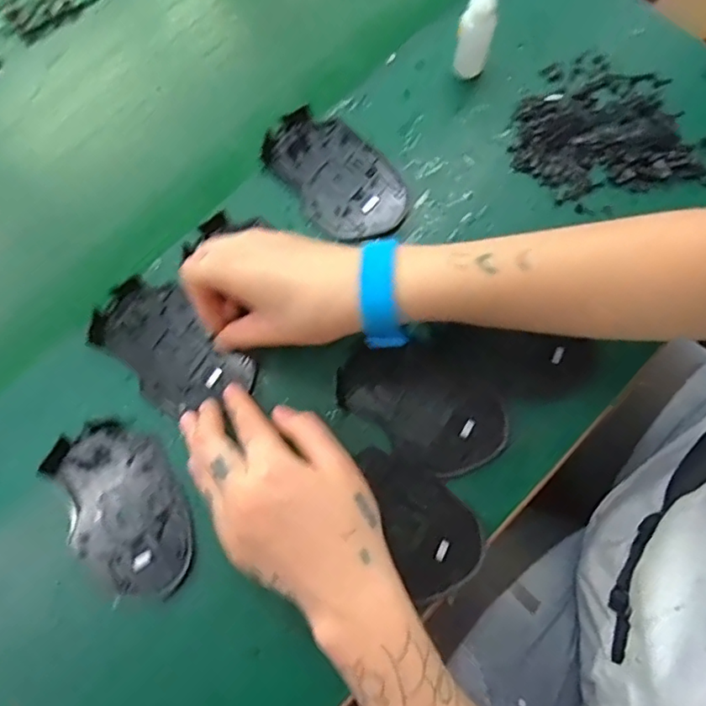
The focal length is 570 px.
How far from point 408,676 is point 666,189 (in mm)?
372

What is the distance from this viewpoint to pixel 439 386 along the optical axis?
1.230ft

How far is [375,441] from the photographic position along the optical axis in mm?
371

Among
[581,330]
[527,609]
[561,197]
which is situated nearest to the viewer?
[581,330]

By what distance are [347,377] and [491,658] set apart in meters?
0.272

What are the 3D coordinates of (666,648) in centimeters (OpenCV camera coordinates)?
(14.9, 14.1, 26.9)

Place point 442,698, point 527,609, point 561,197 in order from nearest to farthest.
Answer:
point 442,698
point 561,197
point 527,609

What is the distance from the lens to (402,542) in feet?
1.187

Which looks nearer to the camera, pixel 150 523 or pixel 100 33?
pixel 150 523

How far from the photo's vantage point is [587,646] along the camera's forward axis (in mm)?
422

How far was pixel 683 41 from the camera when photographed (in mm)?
442

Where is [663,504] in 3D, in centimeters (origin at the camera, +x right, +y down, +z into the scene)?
(23.0, 11.2, 41.9)

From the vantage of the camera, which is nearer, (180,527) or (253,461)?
(253,461)

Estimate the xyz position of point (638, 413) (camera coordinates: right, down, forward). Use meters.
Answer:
(0.254, 0.054, 0.504)

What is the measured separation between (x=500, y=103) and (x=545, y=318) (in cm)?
21.2

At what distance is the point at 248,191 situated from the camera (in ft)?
1.359

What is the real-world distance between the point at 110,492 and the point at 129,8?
403mm

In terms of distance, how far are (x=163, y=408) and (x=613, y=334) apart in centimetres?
28.7

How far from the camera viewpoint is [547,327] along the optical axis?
32.9 centimetres

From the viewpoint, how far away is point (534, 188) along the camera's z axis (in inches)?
16.55

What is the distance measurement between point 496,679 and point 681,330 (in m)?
0.315

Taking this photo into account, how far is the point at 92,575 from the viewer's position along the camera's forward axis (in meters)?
0.355

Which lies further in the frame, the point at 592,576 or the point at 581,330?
the point at 592,576
